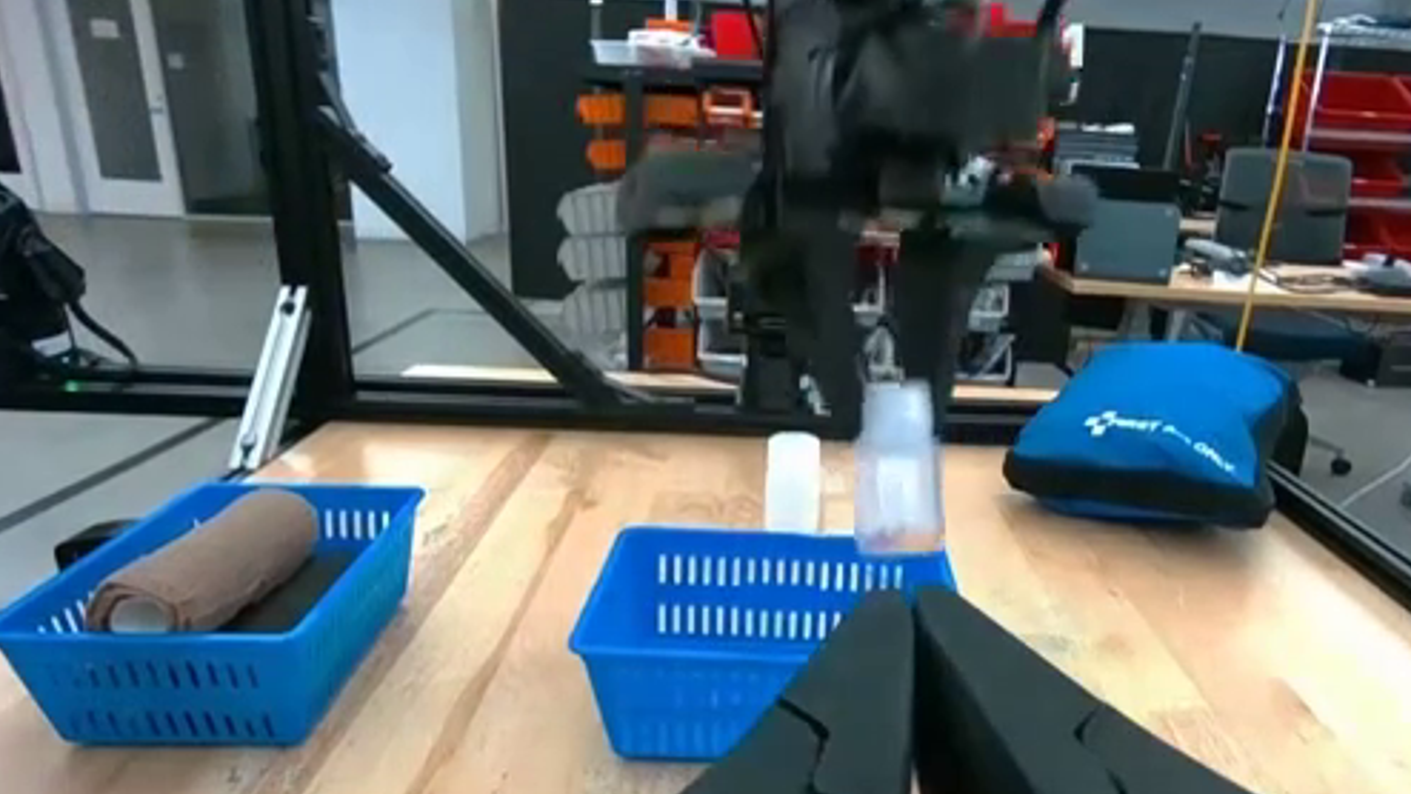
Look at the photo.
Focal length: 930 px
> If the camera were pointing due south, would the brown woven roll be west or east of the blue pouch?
east
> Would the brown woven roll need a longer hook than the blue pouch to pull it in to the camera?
no
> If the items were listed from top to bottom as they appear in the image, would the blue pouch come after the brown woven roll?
no
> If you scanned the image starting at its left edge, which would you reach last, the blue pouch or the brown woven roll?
the blue pouch
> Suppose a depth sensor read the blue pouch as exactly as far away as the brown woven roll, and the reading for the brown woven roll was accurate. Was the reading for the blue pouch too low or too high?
too low
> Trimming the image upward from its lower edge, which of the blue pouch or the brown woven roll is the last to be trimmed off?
the blue pouch
